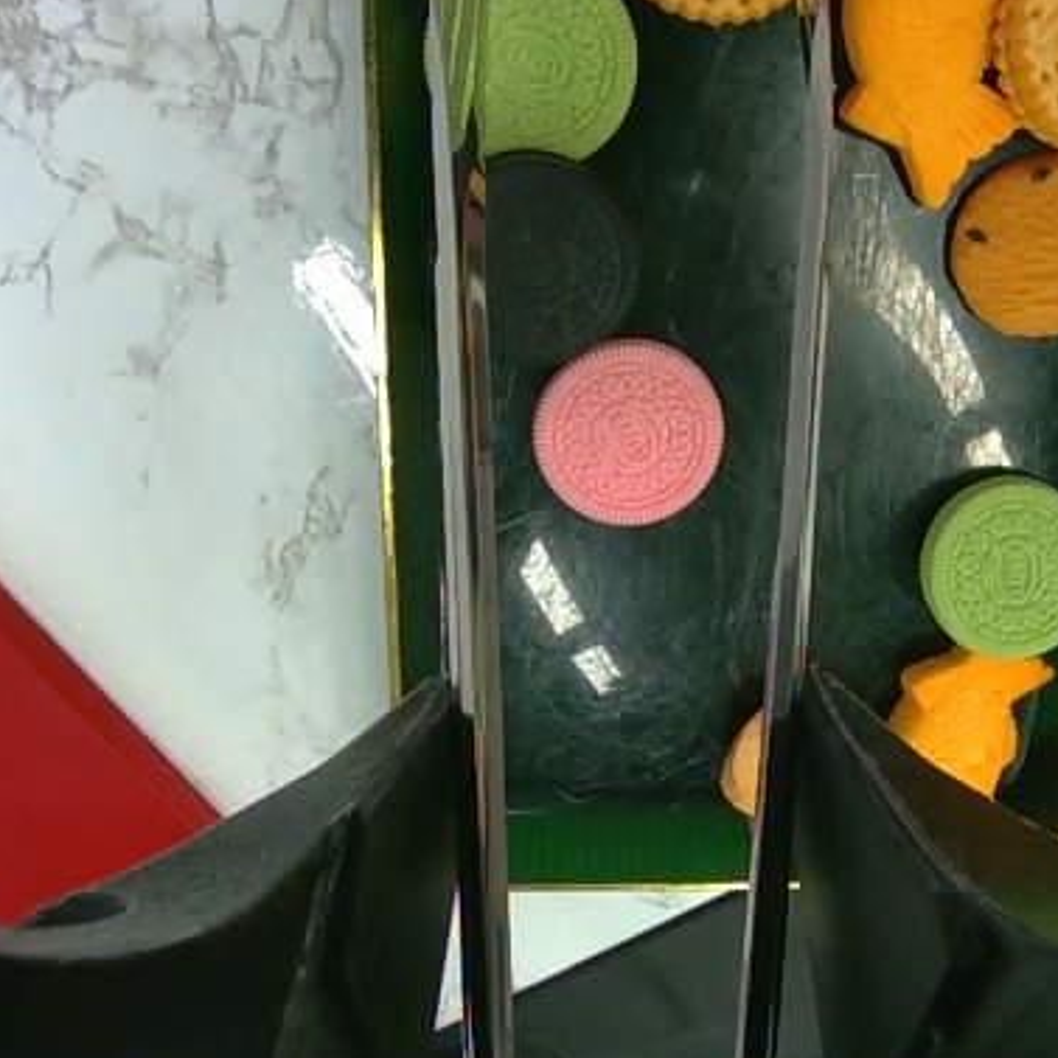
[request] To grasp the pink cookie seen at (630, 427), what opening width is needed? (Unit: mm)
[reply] 44
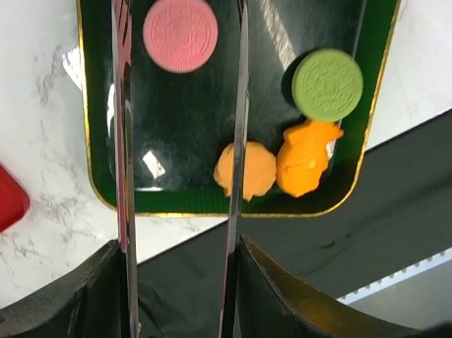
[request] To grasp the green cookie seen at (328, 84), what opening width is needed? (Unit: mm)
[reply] 46
